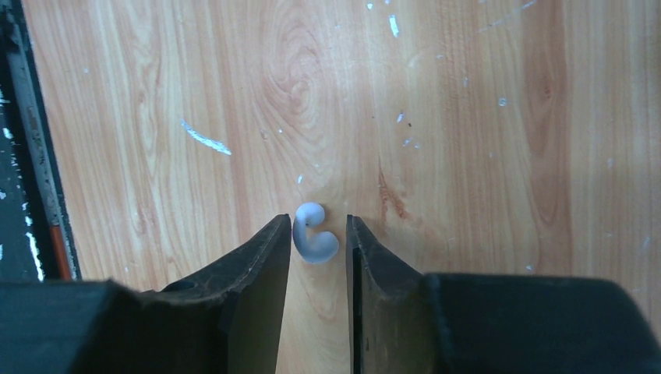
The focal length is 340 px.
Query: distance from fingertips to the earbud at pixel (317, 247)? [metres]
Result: 0.016 m
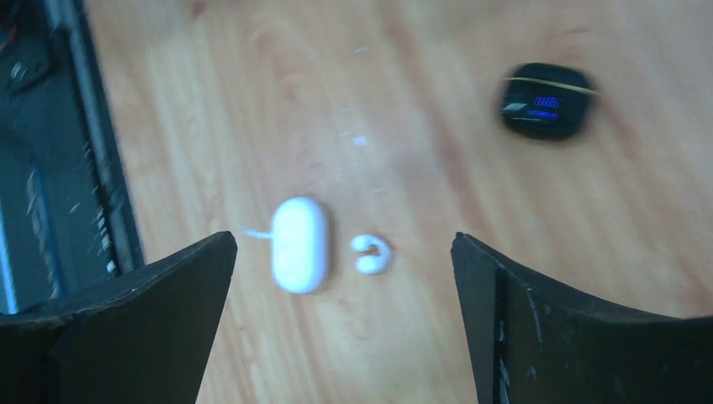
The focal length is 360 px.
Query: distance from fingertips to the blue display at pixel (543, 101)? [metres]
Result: 0.155 m
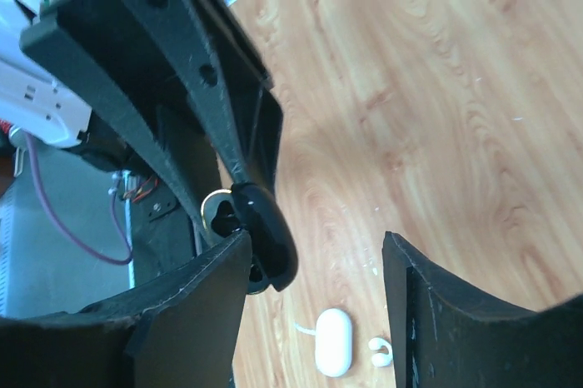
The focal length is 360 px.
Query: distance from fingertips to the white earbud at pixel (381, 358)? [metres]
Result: 0.258 m
